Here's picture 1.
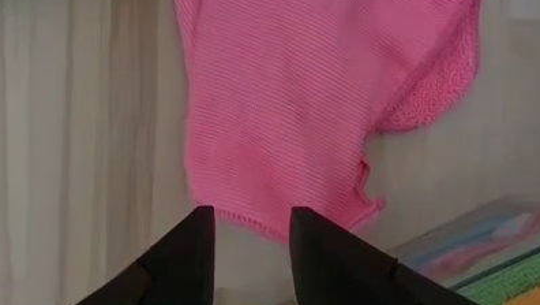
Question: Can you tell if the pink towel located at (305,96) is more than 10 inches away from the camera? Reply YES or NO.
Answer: NO

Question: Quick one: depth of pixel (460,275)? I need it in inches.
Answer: 7.6 inches

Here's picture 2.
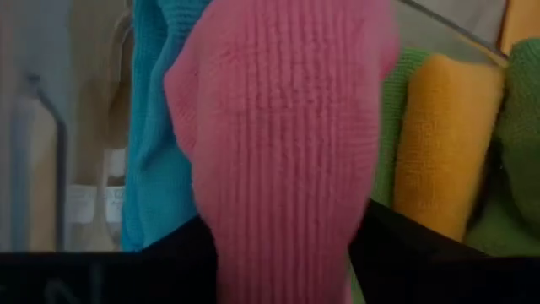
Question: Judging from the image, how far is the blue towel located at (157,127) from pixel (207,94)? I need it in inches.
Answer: 2.0 inches

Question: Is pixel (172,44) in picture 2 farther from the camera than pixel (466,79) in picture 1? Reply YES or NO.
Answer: NO

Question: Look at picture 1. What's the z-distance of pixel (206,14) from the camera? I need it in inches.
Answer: 8.6 inches

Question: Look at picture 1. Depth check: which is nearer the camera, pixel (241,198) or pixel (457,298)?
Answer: pixel (457,298)

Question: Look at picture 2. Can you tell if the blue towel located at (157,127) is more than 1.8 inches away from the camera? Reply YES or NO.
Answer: YES

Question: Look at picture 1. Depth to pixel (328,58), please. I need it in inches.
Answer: 8.7 inches

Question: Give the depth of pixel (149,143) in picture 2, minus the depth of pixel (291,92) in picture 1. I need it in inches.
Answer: -4.2 inches

